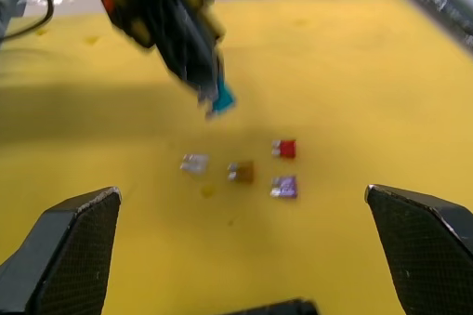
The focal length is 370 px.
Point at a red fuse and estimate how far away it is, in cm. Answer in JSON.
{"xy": [282, 148], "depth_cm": 29.3}
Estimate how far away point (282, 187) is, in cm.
26.7
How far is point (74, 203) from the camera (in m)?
0.084
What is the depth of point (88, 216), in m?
0.080
